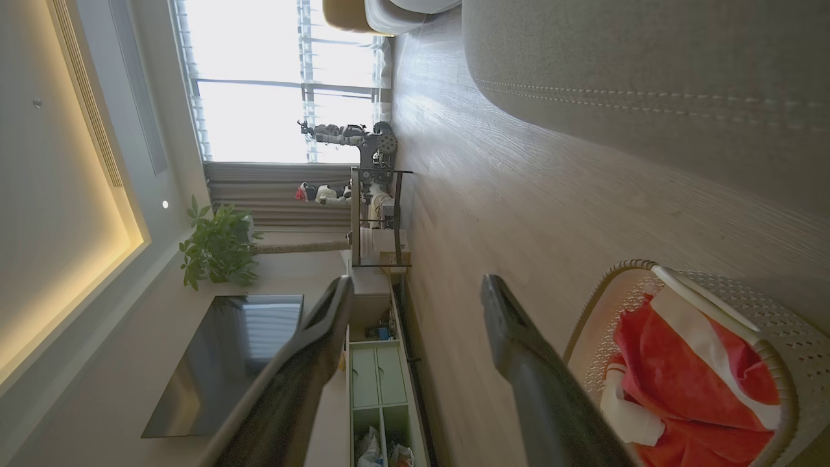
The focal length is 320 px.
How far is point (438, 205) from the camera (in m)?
1.826
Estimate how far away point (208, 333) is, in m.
2.491
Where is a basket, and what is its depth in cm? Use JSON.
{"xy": [746, 305], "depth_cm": 32.8}
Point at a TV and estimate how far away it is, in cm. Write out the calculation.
Position in the image: (227, 363)
Opposite edges: (184, 435), (265, 295)
Apparent size = √((265 − 184)² + (435 − 295)²) = 162 px
Physical size ≈ 114.3 cm
Distance from the camera = focal length × physical size / apparent size = 320 × 114.3 / 162 = 225.8 cm
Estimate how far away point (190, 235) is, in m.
3.834
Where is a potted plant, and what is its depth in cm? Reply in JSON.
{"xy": [217, 246], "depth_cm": 337.8}
